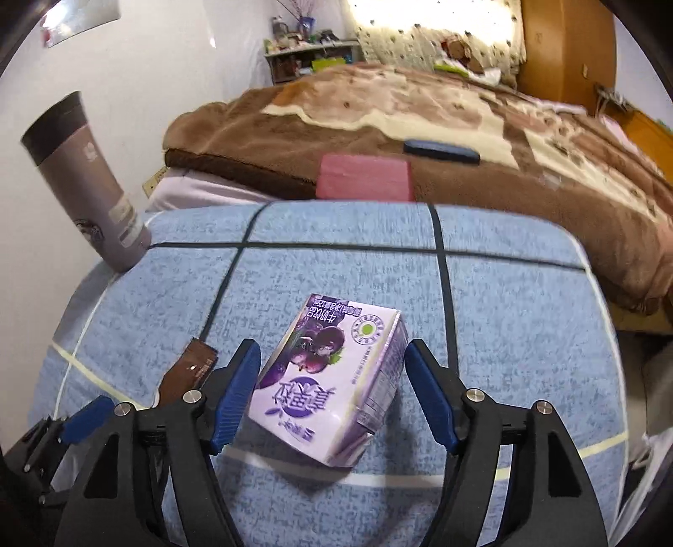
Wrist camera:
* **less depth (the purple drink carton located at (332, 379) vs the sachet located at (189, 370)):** purple drink carton
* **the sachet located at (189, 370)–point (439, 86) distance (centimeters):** 113.6
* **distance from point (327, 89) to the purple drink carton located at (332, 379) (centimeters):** 73.5
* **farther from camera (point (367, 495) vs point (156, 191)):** point (156, 191)
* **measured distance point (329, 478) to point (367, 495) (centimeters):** 2.2
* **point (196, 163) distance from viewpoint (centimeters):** 38.5
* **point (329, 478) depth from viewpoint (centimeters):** 10.3
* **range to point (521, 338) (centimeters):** 13.1
